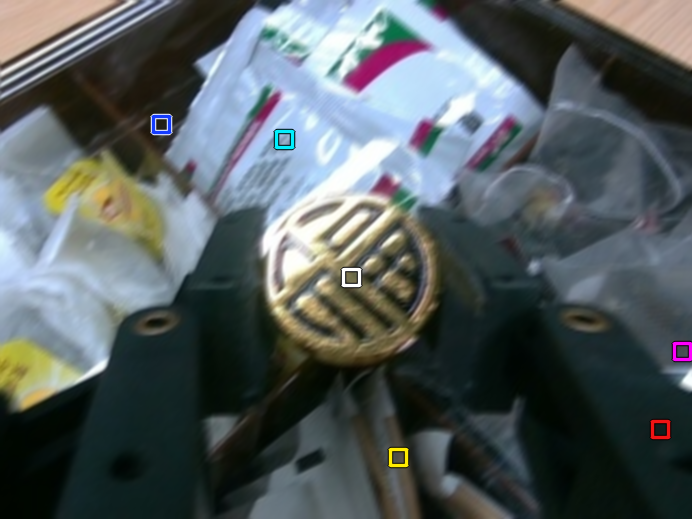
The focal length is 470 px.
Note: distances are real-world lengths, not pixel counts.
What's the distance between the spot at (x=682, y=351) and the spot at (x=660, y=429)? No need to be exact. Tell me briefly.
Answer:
About 75 mm, straight-line.
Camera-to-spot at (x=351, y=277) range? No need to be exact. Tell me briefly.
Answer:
About 88 mm from the camera.
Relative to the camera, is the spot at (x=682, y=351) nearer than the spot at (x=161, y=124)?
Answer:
yes
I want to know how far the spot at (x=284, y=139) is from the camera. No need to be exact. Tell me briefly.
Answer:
Estimated at 152 mm.
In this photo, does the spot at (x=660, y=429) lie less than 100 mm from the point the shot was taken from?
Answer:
yes
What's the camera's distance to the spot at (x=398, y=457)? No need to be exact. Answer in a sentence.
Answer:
It's about 100 mm away.
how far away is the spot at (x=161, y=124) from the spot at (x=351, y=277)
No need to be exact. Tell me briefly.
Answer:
About 137 mm, straight-line.
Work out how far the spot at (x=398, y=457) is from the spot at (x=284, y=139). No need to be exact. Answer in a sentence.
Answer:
My estimate is 101 mm.
